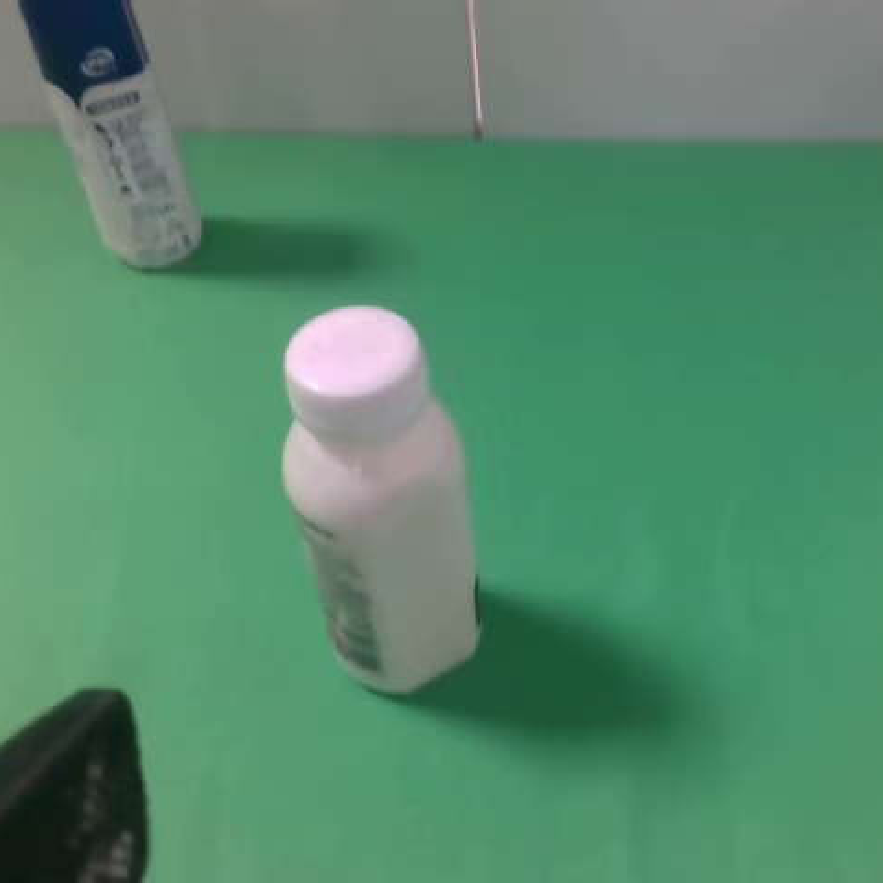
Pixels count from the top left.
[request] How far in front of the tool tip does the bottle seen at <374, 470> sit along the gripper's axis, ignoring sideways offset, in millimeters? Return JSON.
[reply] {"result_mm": 188}
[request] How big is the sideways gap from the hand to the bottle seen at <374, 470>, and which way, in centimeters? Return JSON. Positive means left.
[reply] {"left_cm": 3.9}
